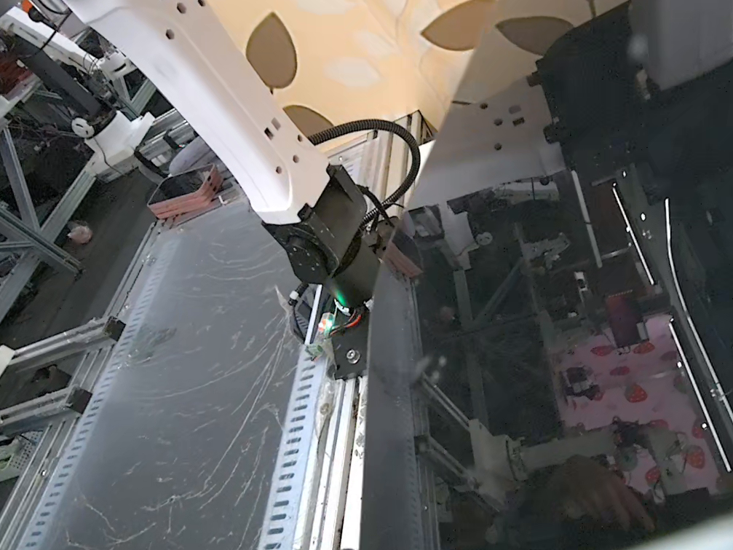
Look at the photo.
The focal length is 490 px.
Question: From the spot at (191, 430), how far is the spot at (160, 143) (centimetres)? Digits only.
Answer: 89.0

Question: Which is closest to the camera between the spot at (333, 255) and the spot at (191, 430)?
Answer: spot at (333, 255)

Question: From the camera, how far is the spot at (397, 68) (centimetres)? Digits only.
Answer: 69.8

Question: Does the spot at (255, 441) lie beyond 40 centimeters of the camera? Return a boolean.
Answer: true

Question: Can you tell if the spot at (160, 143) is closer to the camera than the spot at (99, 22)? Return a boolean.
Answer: false

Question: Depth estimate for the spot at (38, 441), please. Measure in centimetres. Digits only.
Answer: 76.0

